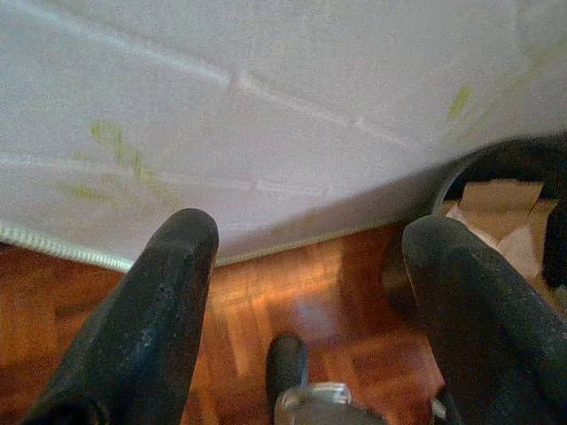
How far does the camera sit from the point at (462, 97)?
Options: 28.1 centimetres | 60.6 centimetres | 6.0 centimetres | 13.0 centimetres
28.1 centimetres
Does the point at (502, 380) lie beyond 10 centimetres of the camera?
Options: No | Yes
No
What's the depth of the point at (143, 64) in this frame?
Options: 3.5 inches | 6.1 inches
6.1 inches
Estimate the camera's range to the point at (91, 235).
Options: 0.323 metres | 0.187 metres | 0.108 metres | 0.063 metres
0.323 metres
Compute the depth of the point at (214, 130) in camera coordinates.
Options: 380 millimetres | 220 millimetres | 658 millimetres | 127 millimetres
220 millimetres
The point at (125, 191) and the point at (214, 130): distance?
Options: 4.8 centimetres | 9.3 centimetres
9.3 centimetres
